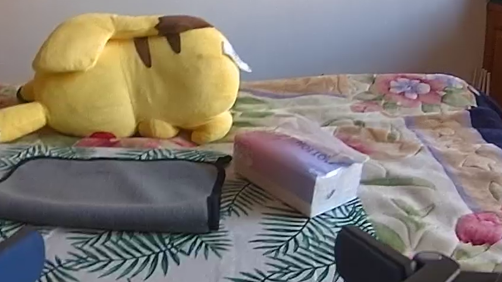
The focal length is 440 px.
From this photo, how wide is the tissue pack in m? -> 0.099 m
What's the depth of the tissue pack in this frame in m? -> 0.478 m
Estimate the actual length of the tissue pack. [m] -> 0.162 m
